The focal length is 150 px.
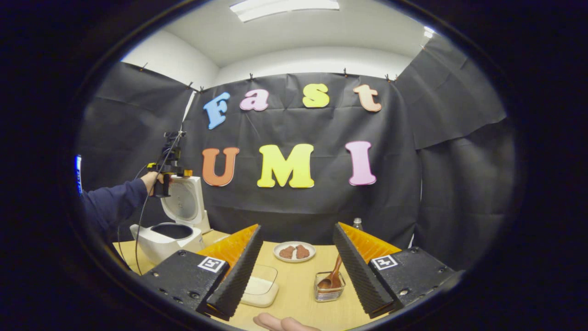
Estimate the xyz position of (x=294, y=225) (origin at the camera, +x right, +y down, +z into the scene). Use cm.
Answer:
(-0.2, 39.5, 85.8)

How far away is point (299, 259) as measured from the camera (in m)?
0.54

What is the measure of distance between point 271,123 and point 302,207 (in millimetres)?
669

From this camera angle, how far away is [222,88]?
1073mm

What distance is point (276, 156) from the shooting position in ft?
3.17

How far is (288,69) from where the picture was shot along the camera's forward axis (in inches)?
49.88

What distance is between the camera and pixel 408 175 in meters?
0.77

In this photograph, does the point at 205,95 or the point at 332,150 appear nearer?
the point at 332,150

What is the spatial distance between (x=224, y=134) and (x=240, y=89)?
19.82 inches

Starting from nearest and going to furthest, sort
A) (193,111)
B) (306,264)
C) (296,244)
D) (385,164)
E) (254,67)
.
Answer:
1. (306,264)
2. (296,244)
3. (385,164)
4. (193,111)
5. (254,67)

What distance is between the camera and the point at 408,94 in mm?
720

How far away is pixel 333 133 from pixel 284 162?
383 mm

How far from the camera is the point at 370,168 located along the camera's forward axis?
0.83 metres

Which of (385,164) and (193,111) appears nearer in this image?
(385,164)

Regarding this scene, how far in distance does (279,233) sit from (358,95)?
124.1 cm

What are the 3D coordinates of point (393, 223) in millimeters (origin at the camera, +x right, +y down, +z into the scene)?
(650, 407, 756)

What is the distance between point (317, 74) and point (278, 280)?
4.997 ft

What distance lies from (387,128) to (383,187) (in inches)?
17.65

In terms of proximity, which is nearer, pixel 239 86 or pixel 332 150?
pixel 332 150

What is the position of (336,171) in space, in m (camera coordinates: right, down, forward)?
(0.252, 0.018, 0.878)

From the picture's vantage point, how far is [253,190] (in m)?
0.94

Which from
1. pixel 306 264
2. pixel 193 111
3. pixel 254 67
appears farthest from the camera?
pixel 254 67

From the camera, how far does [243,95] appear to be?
106.3 cm
